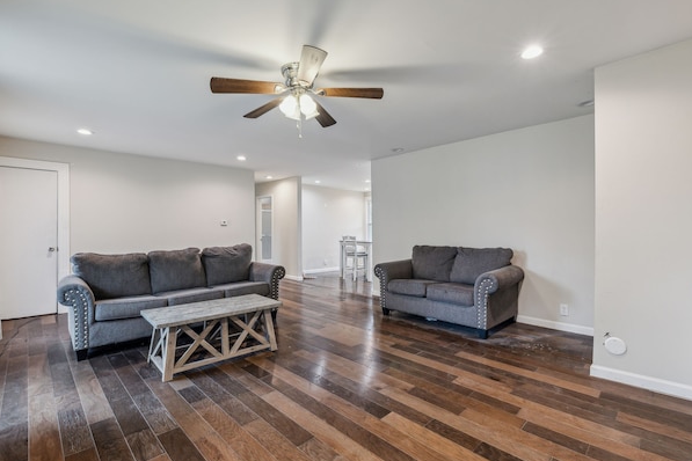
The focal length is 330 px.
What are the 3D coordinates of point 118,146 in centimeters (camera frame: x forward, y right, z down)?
(469, -320, -118)

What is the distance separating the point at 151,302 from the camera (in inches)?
129

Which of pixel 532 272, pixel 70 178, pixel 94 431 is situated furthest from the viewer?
pixel 70 178

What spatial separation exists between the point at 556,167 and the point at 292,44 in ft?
10.2

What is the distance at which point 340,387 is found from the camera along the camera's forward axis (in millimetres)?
2370

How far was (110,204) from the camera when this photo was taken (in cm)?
498

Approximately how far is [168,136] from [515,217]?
14.4 ft

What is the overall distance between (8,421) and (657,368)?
4201mm

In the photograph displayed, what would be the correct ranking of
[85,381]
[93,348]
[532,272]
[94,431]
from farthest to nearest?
[532,272] > [93,348] > [85,381] > [94,431]

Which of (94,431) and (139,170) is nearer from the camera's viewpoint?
(94,431)

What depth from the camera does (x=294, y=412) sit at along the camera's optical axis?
2.05 m

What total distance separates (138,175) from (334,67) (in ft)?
14.0

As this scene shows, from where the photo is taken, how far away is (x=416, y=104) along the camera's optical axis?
312cm

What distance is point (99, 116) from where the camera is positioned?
344 cm

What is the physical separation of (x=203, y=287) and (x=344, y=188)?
5.78m

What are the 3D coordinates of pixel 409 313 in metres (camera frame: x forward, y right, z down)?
(4.08, 0.80, 1.04)

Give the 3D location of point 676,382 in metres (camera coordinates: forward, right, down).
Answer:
(2.15, 2.22, 1.02)

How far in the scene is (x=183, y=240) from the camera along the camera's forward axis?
569cm

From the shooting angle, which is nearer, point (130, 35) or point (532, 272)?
point (130, 35)

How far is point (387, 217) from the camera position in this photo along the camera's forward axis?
539 centimetres

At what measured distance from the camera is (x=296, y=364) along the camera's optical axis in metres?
2.79

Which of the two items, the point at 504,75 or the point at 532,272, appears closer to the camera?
the point at 504,75

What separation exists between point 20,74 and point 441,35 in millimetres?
3085
